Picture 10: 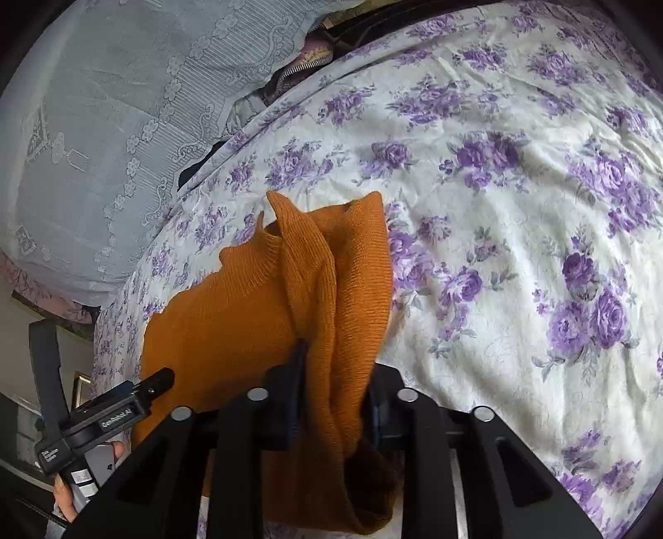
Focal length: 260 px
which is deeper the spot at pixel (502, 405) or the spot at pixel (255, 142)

spot at pixel (255, 142)

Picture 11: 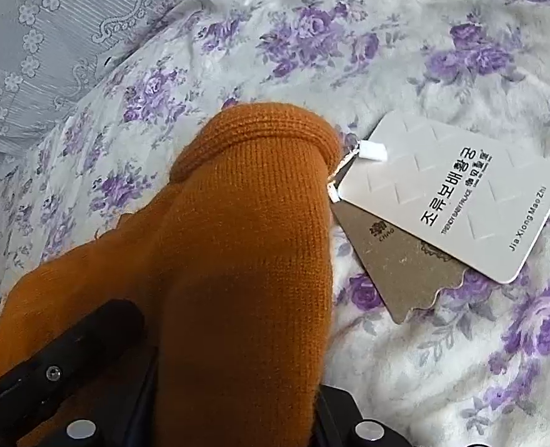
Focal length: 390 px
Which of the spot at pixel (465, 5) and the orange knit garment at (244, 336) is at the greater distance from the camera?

spot at pixel (465, 5)

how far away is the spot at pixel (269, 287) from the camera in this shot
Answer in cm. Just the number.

9.3

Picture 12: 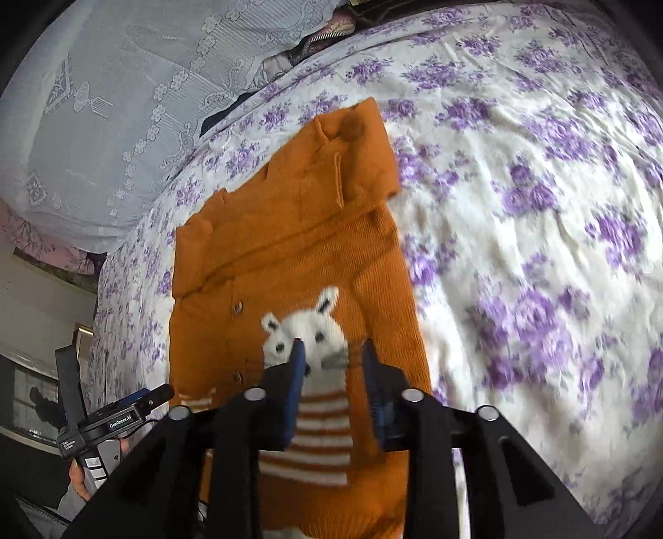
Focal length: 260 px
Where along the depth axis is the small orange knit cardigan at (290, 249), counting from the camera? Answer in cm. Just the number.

21.3

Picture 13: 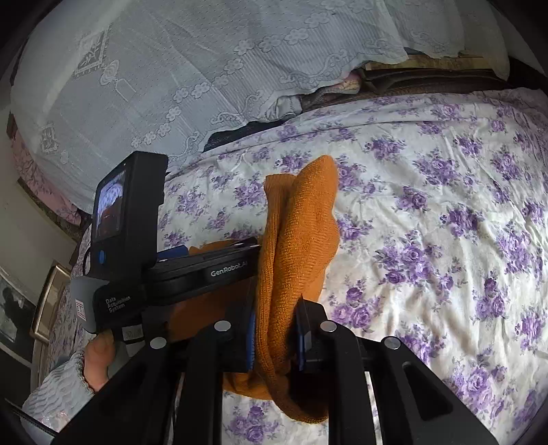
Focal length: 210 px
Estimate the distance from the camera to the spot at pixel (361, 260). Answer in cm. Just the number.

21.9

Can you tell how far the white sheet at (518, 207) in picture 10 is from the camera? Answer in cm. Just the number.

9.9

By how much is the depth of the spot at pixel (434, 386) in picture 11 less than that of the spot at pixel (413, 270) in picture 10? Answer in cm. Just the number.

3.0

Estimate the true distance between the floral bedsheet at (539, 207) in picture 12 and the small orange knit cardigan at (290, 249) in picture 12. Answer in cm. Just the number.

19.2

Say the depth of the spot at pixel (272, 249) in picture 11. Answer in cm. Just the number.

9.7

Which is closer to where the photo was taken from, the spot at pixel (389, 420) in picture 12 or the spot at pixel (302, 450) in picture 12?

spot at pixel (389, 420) in picture 12

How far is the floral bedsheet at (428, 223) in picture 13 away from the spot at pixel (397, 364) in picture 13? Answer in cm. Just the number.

21.3

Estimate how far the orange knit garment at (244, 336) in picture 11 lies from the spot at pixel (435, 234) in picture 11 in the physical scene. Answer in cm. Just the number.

7.4

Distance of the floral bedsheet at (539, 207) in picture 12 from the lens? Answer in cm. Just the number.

11.6

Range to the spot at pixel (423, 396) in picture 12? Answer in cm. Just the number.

7.5

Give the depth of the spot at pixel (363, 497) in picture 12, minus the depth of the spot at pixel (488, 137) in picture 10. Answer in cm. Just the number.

-2.3

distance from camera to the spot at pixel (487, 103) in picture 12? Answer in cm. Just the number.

15.4

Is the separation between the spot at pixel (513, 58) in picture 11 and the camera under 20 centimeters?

yes

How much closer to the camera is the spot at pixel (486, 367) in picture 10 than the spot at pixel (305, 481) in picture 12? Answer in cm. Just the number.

2.8

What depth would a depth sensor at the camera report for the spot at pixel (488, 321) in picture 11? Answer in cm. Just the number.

9.7

